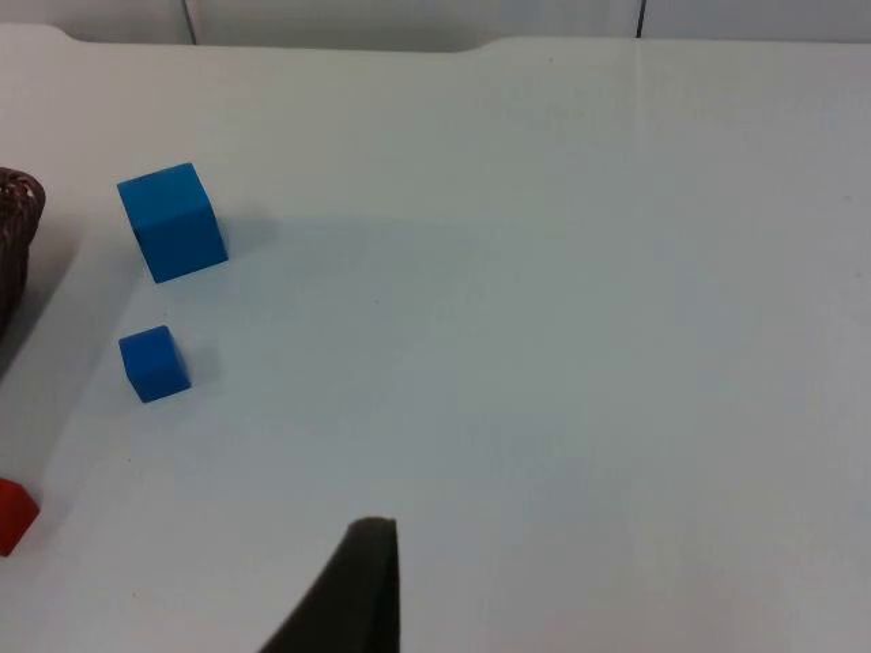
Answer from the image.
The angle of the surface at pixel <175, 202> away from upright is 89°.
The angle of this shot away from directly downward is 41°.
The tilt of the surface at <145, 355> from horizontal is 6°.
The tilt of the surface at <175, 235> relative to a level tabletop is 87°.
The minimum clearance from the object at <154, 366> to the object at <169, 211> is 6.5 centimeters.
